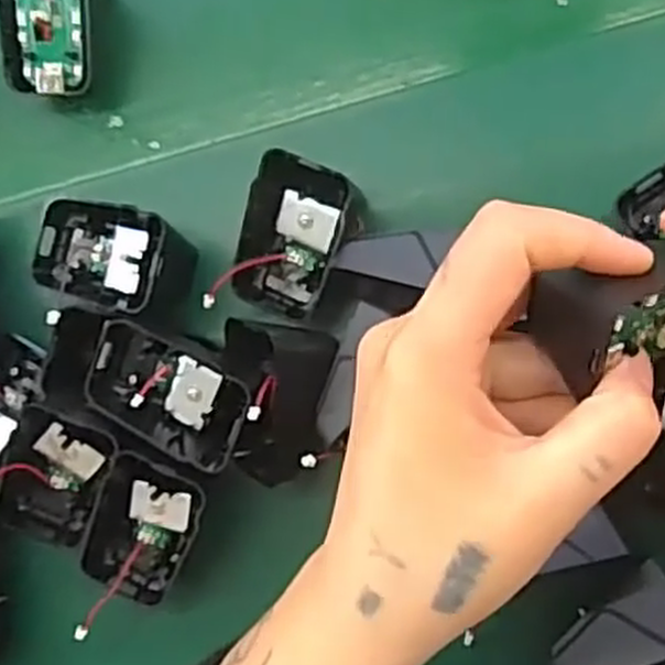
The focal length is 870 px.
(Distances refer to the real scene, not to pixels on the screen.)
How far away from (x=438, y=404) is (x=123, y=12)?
303 mm

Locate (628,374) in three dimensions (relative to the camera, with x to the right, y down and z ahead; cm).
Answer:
(8.1, 1.2, 23.2)

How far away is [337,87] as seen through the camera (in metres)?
0.432

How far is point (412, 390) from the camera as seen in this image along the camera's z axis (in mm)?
224

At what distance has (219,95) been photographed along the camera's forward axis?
17.19 inches

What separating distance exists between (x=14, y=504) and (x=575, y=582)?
0.257 meters

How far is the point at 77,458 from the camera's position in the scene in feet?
1.359

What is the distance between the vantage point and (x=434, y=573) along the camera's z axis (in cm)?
22.6

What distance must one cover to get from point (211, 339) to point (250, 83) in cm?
13.3

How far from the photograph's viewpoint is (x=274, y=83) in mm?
434

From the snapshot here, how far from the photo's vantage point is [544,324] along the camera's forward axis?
0.840ft

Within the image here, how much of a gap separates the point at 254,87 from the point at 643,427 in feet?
0.933

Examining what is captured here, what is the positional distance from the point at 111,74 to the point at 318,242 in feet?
0.469

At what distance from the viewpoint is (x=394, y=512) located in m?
0.230

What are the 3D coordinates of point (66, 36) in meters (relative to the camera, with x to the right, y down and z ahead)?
(-0.121, -0.138, 0.422)

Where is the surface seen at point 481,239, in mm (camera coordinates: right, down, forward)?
(38, -23, 216)

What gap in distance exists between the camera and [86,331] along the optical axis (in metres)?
0.382
